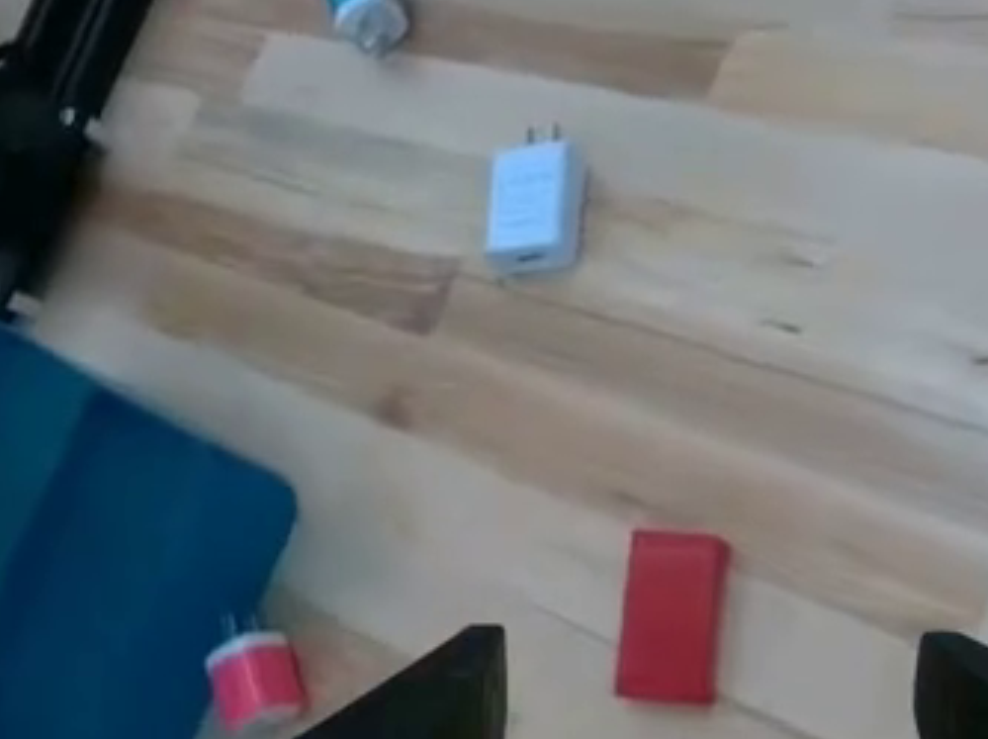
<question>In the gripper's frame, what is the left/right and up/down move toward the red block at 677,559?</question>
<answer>It's 0.9 cm to the right and 8.8 cm down.</answer>
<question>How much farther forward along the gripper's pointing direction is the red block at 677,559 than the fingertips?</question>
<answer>The red block at 677,559: 23.1 cm.</answer>
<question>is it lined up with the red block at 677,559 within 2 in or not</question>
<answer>no</answer>
